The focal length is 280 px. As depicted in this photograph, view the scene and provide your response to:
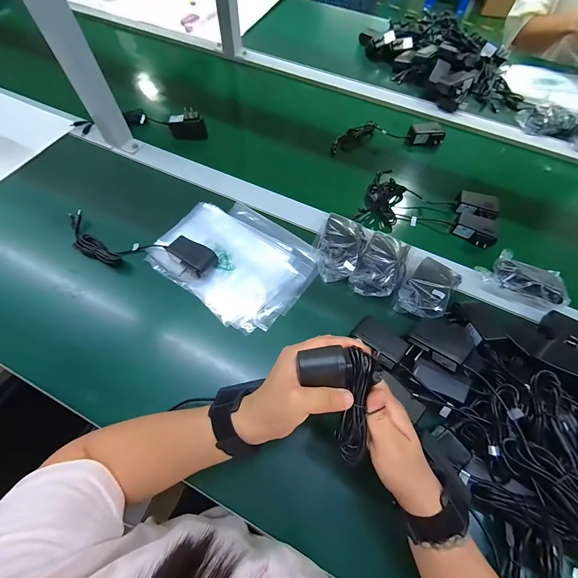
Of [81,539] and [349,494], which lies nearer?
[81,539]

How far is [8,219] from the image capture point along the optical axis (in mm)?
559

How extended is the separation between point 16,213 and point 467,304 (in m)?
0.837

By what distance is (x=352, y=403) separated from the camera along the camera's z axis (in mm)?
245

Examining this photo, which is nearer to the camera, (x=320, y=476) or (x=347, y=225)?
(x=320, y=476)

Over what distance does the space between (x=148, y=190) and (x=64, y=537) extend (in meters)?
0.530

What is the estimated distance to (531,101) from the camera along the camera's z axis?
67.5 cm

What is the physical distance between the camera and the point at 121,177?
0.510m

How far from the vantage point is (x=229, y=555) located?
0.698 feet

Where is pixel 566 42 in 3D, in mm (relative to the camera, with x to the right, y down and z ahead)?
(772, -686, 790)

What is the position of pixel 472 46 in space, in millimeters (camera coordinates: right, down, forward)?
(446, -590, 691)

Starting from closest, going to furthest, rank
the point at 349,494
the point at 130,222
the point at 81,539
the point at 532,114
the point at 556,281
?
the point at 81,539, the point at 349,494, the point at 556,281, the point at 130,222, the point at 532,114

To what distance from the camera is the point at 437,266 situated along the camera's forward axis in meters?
0.446

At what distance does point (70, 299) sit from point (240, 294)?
0.848ft

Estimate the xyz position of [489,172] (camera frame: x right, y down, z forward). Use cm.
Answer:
(75.3, -43.7, 106.4)

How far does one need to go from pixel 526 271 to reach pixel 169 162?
67.0cm

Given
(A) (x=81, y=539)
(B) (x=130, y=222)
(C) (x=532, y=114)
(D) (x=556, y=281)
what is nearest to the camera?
(A) (x=81, y=539)

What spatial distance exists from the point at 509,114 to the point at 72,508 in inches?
41.27

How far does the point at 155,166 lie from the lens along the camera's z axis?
57.7 cm

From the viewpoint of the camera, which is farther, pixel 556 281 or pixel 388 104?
pixel 388 104

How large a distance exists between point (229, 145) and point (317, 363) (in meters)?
0.988

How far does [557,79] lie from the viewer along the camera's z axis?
0.736 m

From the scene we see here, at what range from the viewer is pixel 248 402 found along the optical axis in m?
0.267
